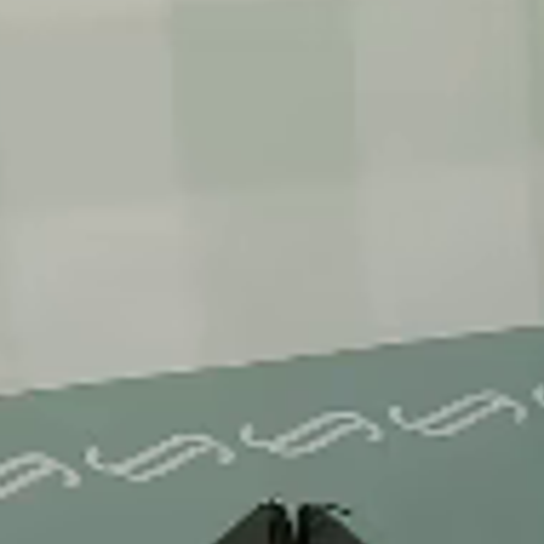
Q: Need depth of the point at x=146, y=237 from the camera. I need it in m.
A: The estimated depth of the point at x=146, y=237 from the camera is 0.302 m.
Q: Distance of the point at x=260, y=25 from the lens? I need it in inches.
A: The point at x=260, y=25 appears at a camera distance of 11.8 in.
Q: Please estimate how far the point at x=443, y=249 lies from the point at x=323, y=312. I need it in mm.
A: The Euclidean distance from the point at x=443, y=249 to the point at x=323, y=312 measures 31 mm.
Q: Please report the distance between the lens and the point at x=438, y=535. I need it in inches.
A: The estimated depth of the point at x=438, y=535 from the camera is 12.8 in.
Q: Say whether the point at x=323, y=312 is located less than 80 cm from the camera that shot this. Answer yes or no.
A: yes
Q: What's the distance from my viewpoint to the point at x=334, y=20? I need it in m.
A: The distance from the camera to the point at x=334, y=20 is 0.301 m.
